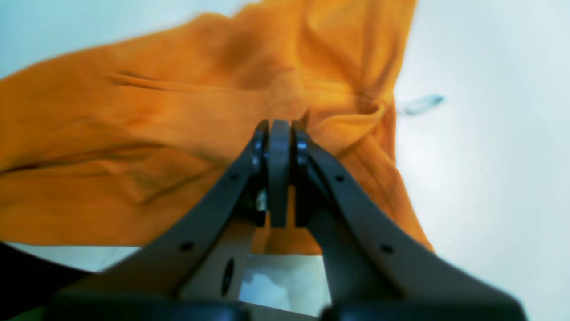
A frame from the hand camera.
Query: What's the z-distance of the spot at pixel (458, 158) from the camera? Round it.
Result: 15 centimetres
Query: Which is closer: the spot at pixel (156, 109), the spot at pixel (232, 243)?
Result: the spot at pixel (232, 243)
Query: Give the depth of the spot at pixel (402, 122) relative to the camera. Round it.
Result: 15 centimetres
